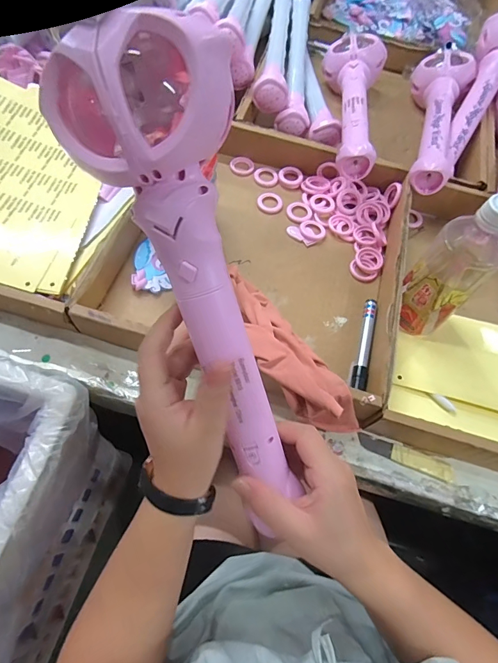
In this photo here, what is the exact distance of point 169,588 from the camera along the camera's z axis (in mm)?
290

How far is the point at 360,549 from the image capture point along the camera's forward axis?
282 mm

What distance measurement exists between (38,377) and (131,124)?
1.004 feet

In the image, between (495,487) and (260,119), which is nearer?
(495,487)

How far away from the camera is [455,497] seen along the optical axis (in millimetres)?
414

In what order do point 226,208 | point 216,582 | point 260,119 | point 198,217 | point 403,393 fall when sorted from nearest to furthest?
point 198,217
point 216,582
point 403,393
point 226,208
point 260,119

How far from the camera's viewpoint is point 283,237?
548mm

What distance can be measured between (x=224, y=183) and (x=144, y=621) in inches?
20.94

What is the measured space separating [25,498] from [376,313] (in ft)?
1.400

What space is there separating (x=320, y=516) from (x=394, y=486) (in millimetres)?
185

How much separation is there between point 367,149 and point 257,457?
1.404 ft

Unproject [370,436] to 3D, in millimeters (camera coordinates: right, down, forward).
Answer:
(136, 117, 436)

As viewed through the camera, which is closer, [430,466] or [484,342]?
[430,466]

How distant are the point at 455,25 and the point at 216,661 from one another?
1.098 metres

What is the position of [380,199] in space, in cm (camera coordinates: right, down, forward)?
(19.5, -19.6, 58.3)

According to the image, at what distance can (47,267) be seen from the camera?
0.442m

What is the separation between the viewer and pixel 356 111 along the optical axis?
568mm

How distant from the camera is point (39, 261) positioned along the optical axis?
0.443 meters

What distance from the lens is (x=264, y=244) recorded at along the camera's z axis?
53.8 centimetres

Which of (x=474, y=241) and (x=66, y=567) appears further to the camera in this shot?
(x=66, y=567)

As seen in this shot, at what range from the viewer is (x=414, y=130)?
2.192 feet

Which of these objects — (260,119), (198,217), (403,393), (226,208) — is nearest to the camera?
(198,217)

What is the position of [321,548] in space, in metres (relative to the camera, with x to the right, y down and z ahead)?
(0.050, 0.151, 0.269)
